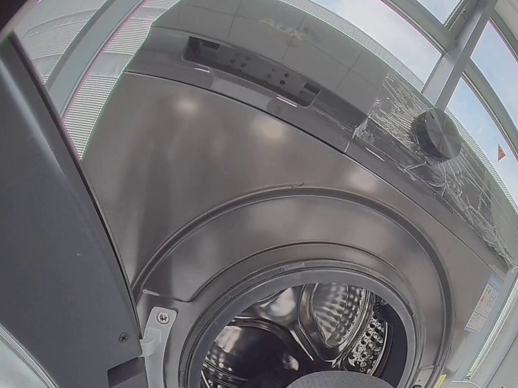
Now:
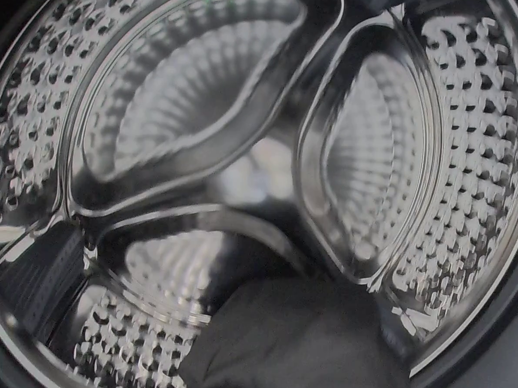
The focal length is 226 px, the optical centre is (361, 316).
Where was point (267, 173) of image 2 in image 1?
[284, 305]
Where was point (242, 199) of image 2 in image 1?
[270, 316]
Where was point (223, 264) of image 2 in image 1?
[251, 346]
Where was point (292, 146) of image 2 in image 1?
[297, 294]
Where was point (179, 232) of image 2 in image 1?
[232, 326]
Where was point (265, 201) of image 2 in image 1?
[281, 318]
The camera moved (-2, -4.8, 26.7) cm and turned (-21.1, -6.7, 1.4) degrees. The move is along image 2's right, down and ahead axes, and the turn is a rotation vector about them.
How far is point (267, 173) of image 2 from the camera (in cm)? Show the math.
Same point in image 1: (284, 305)
Lens distortion: too large to triangulate
Depth ≈ 20.8 cm
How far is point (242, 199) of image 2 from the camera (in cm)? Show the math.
Same point in image 1: (270, 316)
Lens distortion: too large to triangulate
Depth ≈ 21.7 cm
